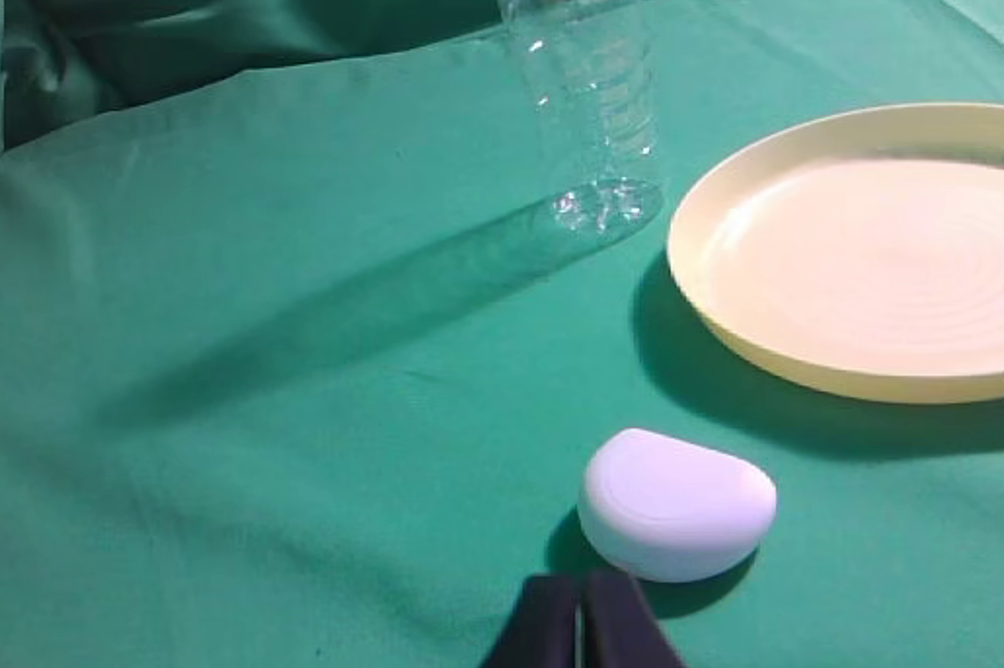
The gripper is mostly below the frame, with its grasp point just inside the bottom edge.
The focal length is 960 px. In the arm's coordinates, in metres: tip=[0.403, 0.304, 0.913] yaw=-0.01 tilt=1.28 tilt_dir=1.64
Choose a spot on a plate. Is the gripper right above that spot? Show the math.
Plate: pixel (948, 252)
Spot straight below the gripper: below the image
Gap right in the image ≈ 0.116 m
Gap up in the image ≈ 0.250 m
Image right, in the arm's axes = (cos(yaw), sin(yaw)) = (cos(-0.01), sin(-0.01)) = (1.000, -0.010)
Image up, in the arm's axes = (-sin(yaw), cos(yaw)) = (0.010, 1.000)
Move = gap right * image right + gap up * image up = 0.116 * (1.000, -0.010) + 0.250 * (0.010, 1.000) = (0.119, 0.249) m
Target = tip + move = (0.403, 0.304) + (0.119, 0.249) = (0.522, 0.553) m
Distance to move = sqrt(0.119^2 + 0.249^2) = 0.276 m
Lined up (within 0.02 m)? 0.276 >= 0.02, so no
